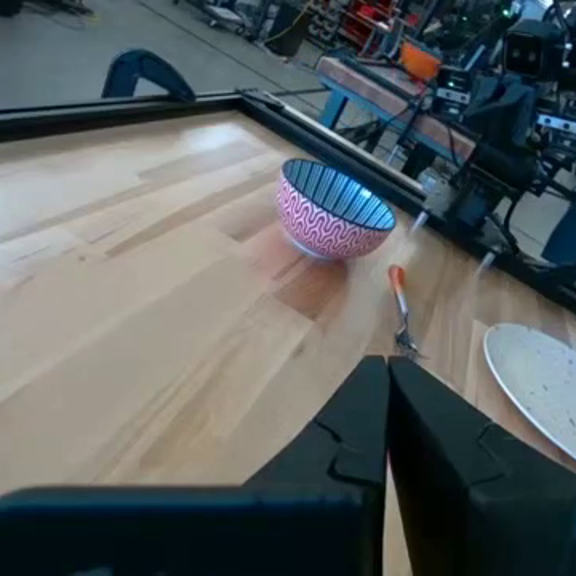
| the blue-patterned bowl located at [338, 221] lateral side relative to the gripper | left |
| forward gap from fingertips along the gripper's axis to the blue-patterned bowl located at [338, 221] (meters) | 0.341 |
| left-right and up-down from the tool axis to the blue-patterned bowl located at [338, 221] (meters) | 0.020 to the left and 0.038 down |
